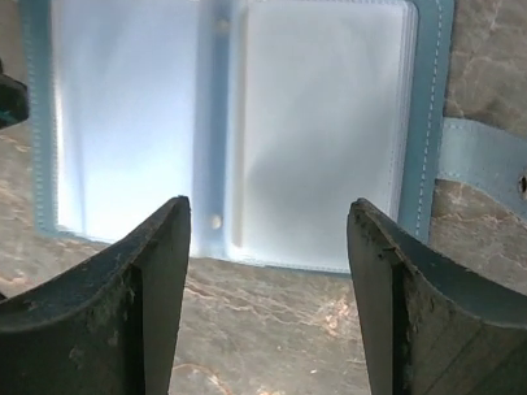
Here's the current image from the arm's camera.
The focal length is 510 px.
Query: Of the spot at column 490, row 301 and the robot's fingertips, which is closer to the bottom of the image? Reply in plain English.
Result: The spot at column 490, row 301 is closer to the bottom edge than the robot's fingertips.
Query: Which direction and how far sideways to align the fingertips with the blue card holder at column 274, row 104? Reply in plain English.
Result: 0.3 cm to the right.
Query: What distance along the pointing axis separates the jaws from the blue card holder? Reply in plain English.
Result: 4.4 cm more.
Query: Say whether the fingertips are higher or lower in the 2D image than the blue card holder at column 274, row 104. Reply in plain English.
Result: The fingertips are lower in the 2D image.
